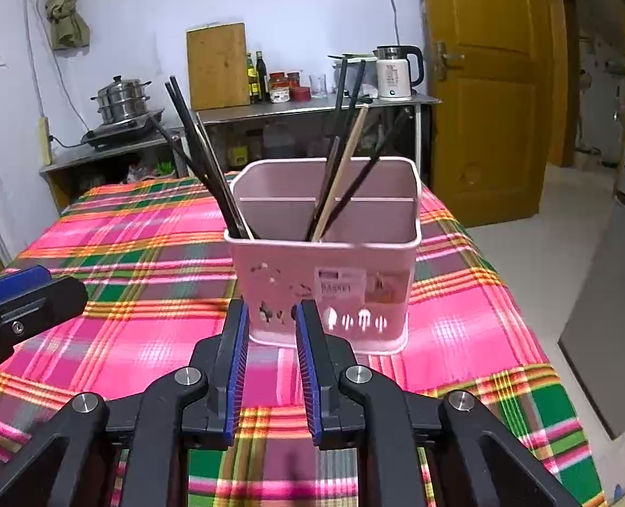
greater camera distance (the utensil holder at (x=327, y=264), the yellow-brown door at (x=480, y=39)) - The yellow-brown door.
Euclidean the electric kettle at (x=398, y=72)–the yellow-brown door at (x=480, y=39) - 1.7 ft.
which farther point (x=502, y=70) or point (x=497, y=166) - Point (x=497, y=166).
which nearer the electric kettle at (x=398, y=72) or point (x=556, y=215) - The electric kettle at (x=398, y=72).
